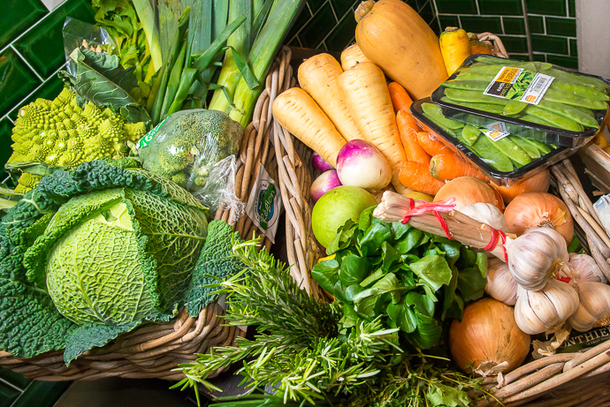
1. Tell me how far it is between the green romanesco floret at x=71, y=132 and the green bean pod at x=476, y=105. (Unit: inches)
Around 20.7 inches.
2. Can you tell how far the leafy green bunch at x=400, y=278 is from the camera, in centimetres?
Its depth is about 42.2 centimetres.
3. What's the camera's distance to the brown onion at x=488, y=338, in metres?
Close to 0.459 metres.
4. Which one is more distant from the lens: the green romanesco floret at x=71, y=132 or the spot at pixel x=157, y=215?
It's the green romanesco floret at x=71, y=132.
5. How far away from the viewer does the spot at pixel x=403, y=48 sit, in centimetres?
Around 66.0 centimetres.
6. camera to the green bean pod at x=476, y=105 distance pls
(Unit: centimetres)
55.2 centimetres, roughly.
